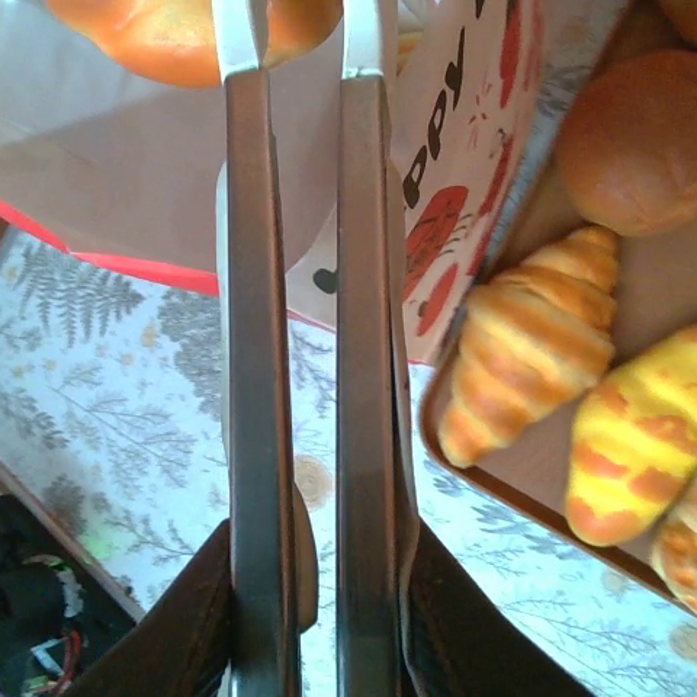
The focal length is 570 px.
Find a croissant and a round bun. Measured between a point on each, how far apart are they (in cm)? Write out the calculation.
Croissant: at (533, 341), depth ~ 29.1 cm
Round bun: at (657, 144), depth ~ 27.6 cm
Gap across the image ~ 11.2 cm
Depth gap = 29.1 - 27.6 = 1.5 cm
Distance = sqrt(gap across the image**2 + depth gap**2) = sqrt(11.2**2 + 1.5**2) = 11.3 cm
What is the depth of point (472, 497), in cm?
34.3
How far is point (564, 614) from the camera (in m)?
0.315
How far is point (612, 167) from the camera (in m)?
0.288
